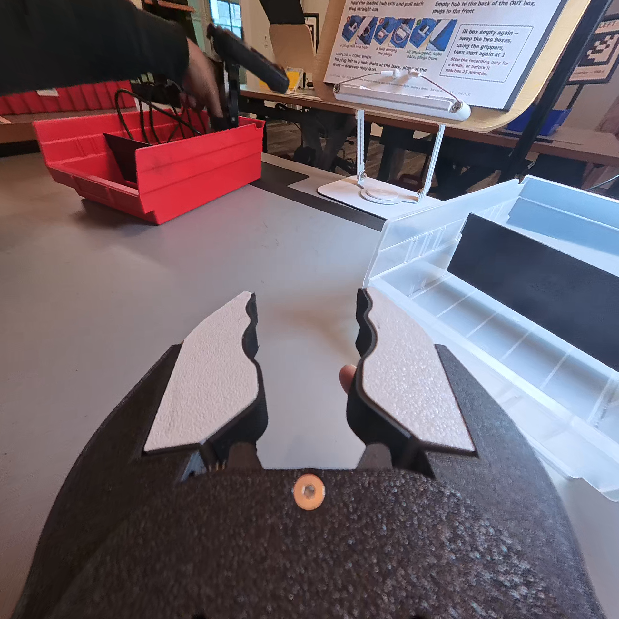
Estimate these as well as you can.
Pixel 438,406 sits 70 mm from the camera.
Pixel 392,13 sits 368 mm from the camera.
Pixel 477,272 sits 300 mm from the camera.
Pixel 162,407 sits 70 mm from the camera.
Pixel 88,297 sits 273 mm from the camera.
Pixel 303,592 sits 38 mm from the camera.
